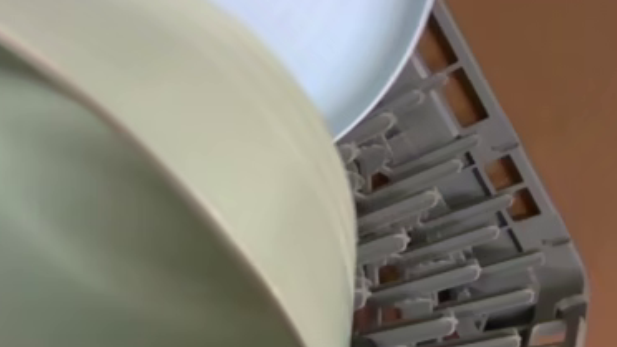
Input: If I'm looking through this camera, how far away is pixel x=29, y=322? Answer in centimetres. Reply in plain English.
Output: 14.7 centimetres, roughly.
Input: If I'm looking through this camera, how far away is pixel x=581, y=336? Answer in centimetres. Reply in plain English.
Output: 39.1 centimetres, roughly.
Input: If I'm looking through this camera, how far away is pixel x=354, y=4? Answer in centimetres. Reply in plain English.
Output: 20.0 centimetres, roughly.
